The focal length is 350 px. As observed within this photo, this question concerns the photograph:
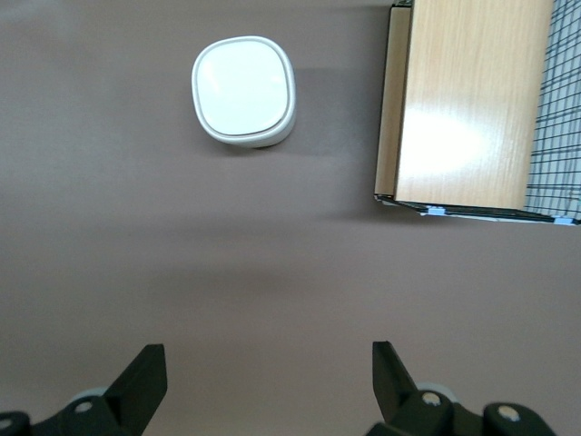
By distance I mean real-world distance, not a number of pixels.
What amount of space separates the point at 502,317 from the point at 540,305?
0.214 feet

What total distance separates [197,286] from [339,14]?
0.514m

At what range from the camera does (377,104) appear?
0.569m

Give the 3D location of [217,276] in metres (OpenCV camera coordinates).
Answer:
(-0.136, 0.102, 0.616)

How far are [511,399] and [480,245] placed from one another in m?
0.281

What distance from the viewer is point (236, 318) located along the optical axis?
62.2 centimetres

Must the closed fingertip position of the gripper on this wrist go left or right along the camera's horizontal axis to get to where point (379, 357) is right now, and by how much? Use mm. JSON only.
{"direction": "right", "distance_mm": 40}

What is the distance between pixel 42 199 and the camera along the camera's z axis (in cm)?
62.0

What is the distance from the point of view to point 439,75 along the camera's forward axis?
405 millimetres

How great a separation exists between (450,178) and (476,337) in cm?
33.7

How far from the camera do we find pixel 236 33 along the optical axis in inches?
22.47

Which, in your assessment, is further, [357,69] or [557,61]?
[357,69]

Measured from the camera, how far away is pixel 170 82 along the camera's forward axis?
585mm

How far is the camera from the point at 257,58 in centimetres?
44.1

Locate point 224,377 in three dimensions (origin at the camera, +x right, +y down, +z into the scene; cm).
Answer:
(-12.7, 28.9, 63.4)

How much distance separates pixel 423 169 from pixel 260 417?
0.524m

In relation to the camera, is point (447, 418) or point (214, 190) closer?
point (447, 418)

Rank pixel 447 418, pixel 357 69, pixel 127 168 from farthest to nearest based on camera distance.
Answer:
pixel 127 168 → pixel 357 69 → pixel 447 418

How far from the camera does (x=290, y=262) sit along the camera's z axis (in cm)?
60.5

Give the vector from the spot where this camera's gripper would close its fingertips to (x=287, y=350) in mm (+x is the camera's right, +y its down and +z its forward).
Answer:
(-3, 181, 467)

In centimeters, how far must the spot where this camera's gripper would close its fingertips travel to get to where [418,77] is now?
36.7

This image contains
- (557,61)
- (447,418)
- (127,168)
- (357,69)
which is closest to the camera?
(447,418)

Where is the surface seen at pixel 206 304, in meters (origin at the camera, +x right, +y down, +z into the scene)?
(-0.157, 0.153, 0.622)

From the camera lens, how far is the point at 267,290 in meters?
0.613

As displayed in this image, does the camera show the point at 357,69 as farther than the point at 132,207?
No

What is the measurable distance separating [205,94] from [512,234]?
1.731 feet

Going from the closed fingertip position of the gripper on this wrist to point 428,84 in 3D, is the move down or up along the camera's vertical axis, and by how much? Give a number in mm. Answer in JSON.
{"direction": "up", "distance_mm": 210}
